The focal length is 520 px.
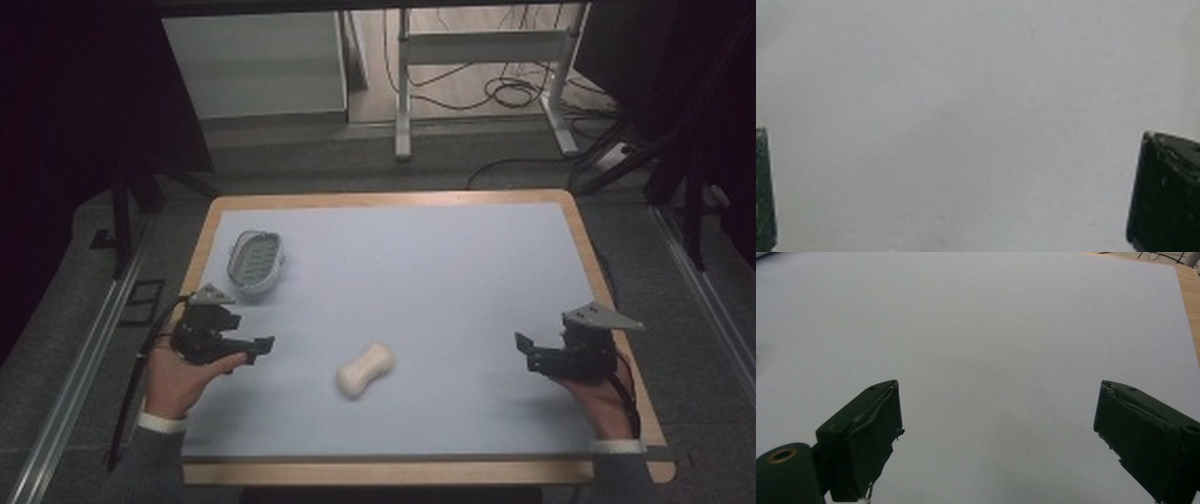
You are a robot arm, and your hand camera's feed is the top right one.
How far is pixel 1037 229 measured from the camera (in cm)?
18.5

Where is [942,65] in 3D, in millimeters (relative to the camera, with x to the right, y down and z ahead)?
(-15, -24, 208)

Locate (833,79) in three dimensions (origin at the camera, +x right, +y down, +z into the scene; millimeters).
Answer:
(-55, -18, 194)

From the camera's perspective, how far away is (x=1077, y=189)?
19.6cm

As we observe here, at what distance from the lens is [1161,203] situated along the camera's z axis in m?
0.097

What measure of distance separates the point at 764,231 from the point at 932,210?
9.0 cm

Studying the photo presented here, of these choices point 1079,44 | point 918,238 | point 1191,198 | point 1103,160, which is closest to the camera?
point 1191,198

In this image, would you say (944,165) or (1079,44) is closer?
(944,165)

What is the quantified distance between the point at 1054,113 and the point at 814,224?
0.333 feet

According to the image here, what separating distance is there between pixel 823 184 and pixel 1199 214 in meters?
0.126

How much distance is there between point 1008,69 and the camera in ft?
0.699

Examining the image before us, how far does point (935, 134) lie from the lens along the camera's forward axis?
0.193 m

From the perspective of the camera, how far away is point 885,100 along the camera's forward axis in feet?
0.639

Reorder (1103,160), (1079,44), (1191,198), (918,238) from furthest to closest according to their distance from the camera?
(1079,44), (1103,160), (918,238), (1191,198)

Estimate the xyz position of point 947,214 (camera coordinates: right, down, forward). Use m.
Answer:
(-0.011, 0.031, 0.180)

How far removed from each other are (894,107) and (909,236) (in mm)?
50

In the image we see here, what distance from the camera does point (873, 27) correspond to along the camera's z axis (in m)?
0.209

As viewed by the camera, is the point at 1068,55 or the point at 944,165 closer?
the point at 944,165

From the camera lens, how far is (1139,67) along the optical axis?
228 millimetres

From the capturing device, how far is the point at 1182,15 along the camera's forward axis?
0.808 ft

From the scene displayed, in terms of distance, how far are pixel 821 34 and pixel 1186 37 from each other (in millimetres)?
157

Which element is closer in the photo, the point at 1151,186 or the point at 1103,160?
the point at 1151,186
